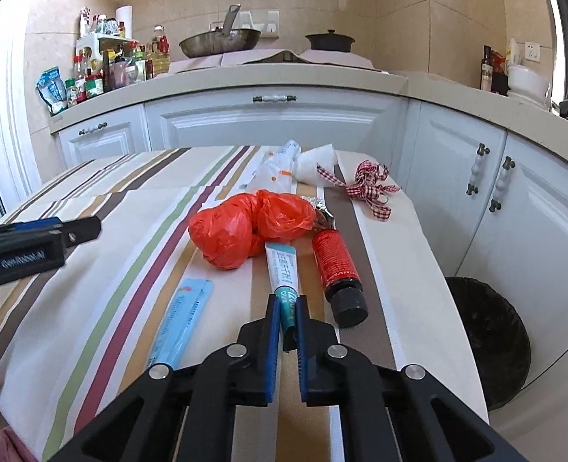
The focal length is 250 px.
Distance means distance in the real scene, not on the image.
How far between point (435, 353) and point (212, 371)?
0.411 ft

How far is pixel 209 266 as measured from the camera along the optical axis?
0.597 feet

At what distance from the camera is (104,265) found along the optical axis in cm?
18.0

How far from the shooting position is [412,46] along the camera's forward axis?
67.5 cm

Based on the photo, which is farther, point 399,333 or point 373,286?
point 373,286

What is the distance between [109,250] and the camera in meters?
0.198

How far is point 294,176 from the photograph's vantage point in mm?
307

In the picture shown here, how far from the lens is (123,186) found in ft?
1.080

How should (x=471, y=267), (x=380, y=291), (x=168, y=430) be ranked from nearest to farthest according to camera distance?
(x=168, y=430) < (x=380, y=291) < (x=471, y=267)

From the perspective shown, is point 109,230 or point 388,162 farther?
point 388,162

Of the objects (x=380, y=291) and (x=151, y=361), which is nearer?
(x=151, y=361)

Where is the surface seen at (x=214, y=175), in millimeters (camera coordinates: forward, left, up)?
(338, 98, 78)

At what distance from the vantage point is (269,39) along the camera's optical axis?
94.7 centimetres

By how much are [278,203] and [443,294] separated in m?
0.140

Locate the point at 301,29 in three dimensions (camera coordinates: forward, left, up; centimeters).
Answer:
(92.6, -8.0, 98.2)

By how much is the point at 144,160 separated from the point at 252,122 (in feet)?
1.145

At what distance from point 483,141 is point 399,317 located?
49.4cm

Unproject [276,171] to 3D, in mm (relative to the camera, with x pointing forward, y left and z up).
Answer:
(224, 7, 54)

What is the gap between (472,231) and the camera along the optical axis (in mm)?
454

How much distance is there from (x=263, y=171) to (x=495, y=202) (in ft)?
1.475

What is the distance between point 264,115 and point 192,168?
0.385 metres

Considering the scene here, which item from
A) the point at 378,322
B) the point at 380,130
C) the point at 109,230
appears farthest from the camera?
the point at 380,130

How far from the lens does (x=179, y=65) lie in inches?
26.86
